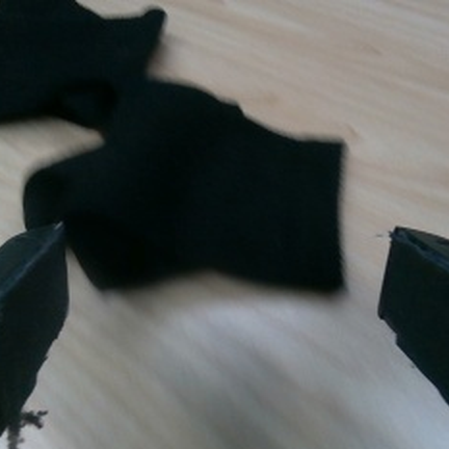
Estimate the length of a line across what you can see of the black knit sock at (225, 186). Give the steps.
True size ≈ 12.1 cm
Endpoints: (28, 185), (338, 187)
Size in pixels = √((338 − 28)² + (187 − 185)²) = 310 px
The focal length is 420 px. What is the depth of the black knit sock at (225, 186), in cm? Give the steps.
Depth = focal length × true size / size in pixels = 420 × 12.1 / 310 = 16.4 cm
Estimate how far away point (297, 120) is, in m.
0.196
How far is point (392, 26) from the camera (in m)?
0.234
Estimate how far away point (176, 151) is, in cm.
15.7
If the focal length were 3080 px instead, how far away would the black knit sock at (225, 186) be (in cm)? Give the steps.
Depth = focal length × true size / size in pixels = 3080 × 12.1 / 310 = 120.2 cm
